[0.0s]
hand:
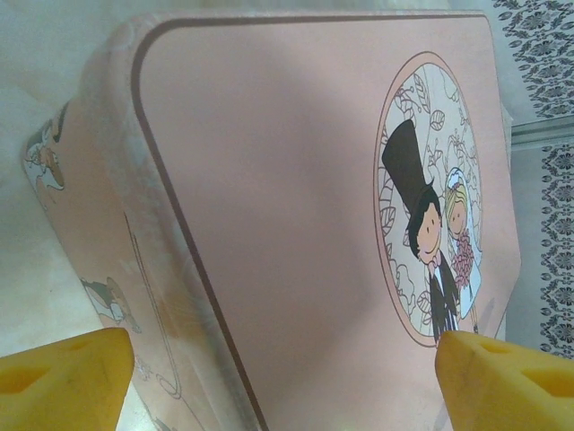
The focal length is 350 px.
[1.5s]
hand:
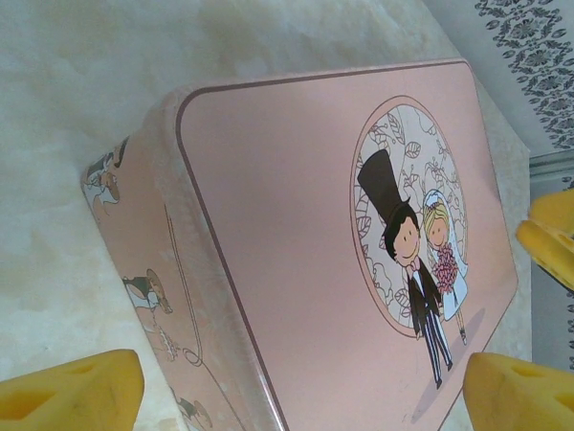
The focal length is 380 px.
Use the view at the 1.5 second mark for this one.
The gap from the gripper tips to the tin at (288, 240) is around 2 inches.
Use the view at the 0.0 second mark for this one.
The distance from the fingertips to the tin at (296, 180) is 2 inches.
